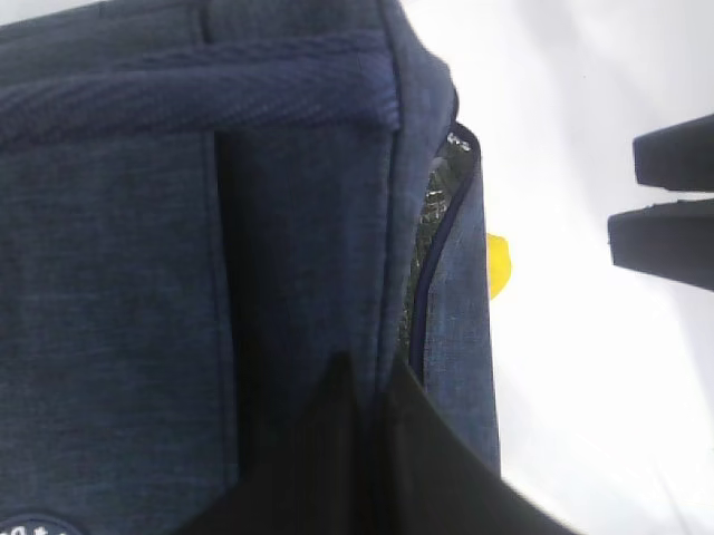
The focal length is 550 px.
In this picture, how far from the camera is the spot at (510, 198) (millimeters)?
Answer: It's roughly 434 mm from the lens.
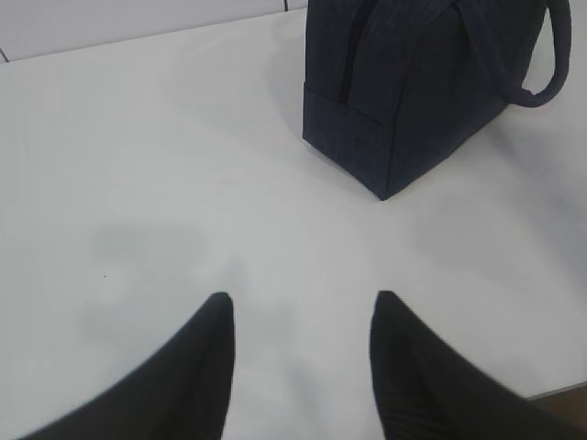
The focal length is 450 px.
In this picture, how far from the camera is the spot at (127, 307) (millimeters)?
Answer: It's roughly 359 mm from the lens.
